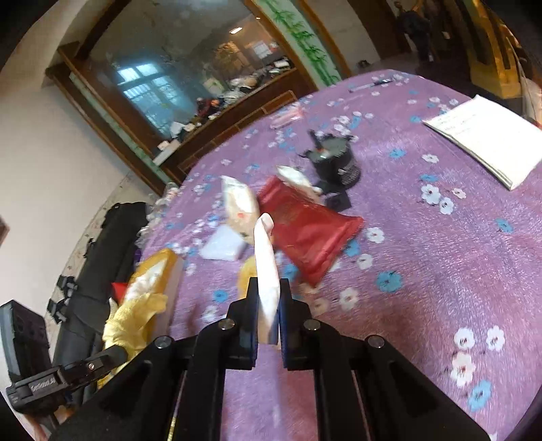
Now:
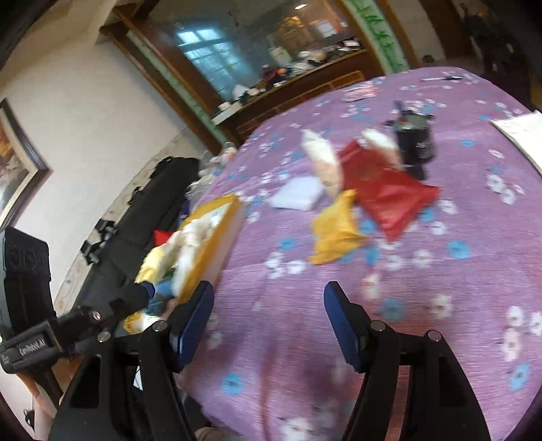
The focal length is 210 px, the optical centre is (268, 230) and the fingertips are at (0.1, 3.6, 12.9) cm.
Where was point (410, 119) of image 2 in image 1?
[329, 144]
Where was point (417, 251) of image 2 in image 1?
[343, 291]
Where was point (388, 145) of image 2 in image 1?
[302, 181]
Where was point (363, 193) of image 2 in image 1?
[282, 238]
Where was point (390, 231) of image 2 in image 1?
[313, 274]
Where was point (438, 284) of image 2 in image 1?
[367, 323]
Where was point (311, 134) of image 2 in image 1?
[230, 179]
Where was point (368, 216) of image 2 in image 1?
[290, 260]
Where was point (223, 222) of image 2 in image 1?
[161, 280]
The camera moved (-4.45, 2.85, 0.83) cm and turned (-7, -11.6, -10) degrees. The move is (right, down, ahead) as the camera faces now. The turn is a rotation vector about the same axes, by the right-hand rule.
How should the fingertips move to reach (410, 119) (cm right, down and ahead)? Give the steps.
Same point in image 1: (329, 144)
Lens distortion: too large to triangulate
Depth by eye ≈ 19.7 cm
Right of the camera ≈ 18.4 cm
Down from the camera ≈ -14.4 cm
Offset = (right, down, depth) − fingertips = (18.4, -14.4, 19.7) − (0.1, 3.6, 12.9) = (18.3, -18.0, 6.8) cm
Would closing now pinch that exact spot? no
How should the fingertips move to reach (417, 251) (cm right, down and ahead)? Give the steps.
Same point in image 1: (343, 291)
Lens distortion: too large to triangulate
Depth by eye ≈ 15.7 cm
Right of the camera ≈ 13.7 cm
Down from the camera ≈ 2.0 cm
Offset = (right, down, depth) − fingertips = (13.7, 2.0, 15.7) − (0.1, 3.6, 12.9) = (13.6, -1.6, 2.8) cm
Would closing now pinch that exact spot? no
